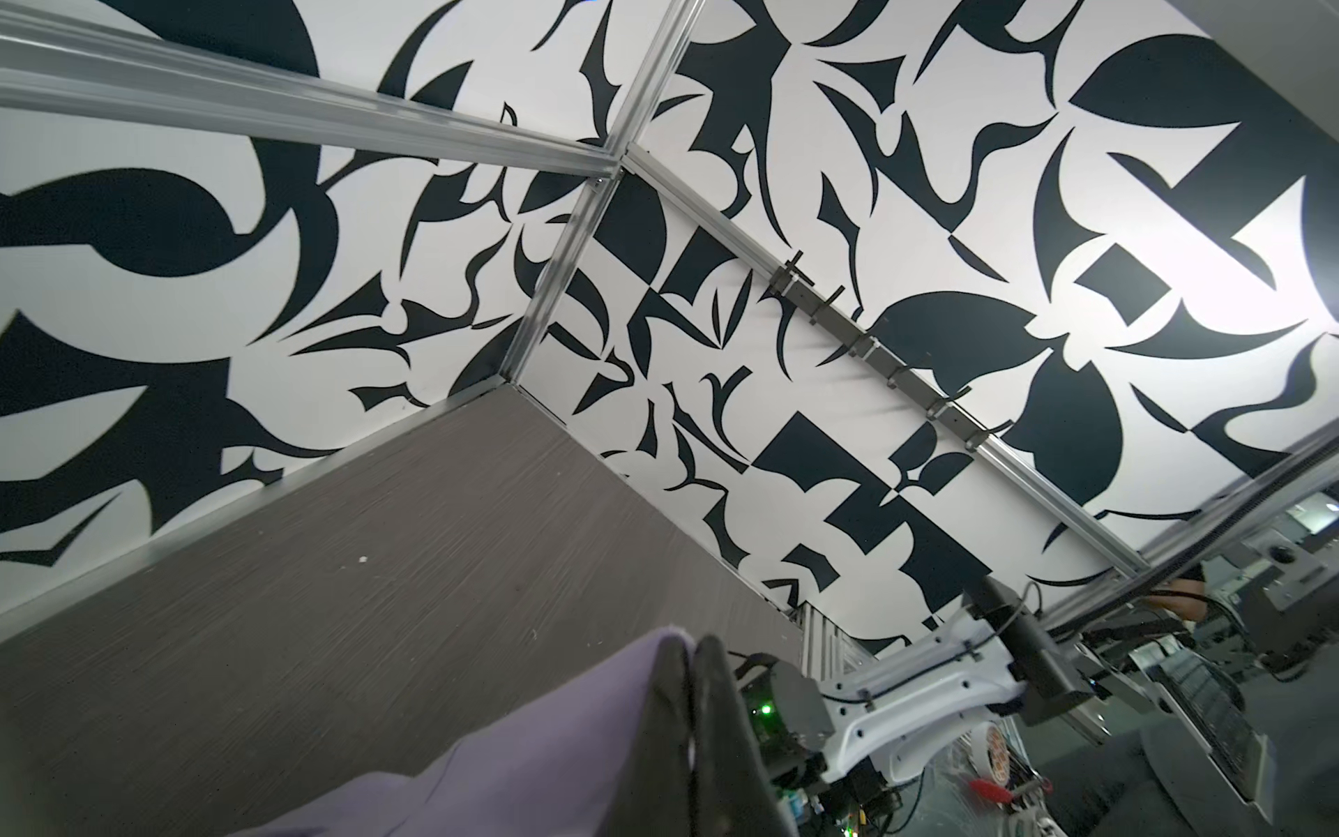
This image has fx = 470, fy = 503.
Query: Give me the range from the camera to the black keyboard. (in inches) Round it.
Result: 25 inches
